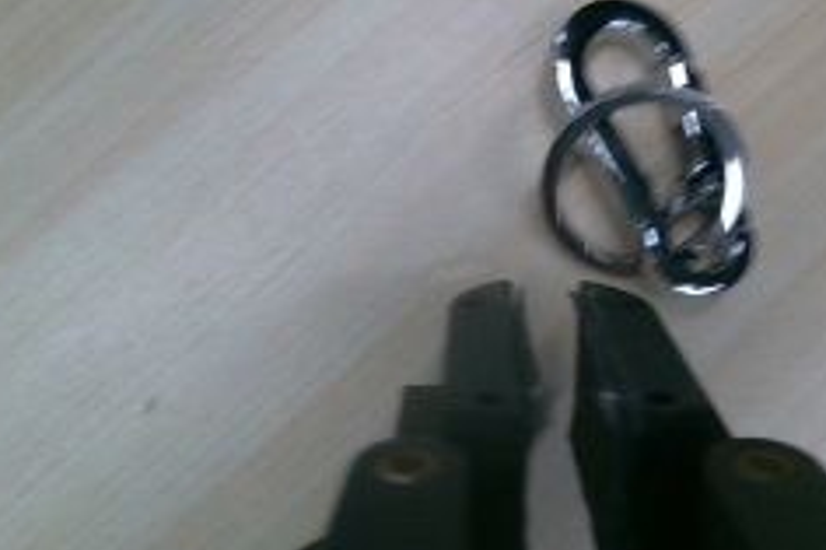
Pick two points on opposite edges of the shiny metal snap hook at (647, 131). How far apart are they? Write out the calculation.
Physical size ~ 4.0 cm
Opposite edges: (647, 12), (647, 257)
Apparent size = 257 - 12 = 245 px
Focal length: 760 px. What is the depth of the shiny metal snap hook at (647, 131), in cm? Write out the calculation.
Depth = focal length * physical size / apparent size = 760 * 4.0 / 245 = 12.4 cm
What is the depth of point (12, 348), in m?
0.109
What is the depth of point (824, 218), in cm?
12.8
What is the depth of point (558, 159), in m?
0.119
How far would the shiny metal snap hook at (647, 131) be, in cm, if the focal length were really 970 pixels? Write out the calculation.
Depth = focal length * physical size / apparent size = 970 * 4.0 / 245 = 15.8 cm
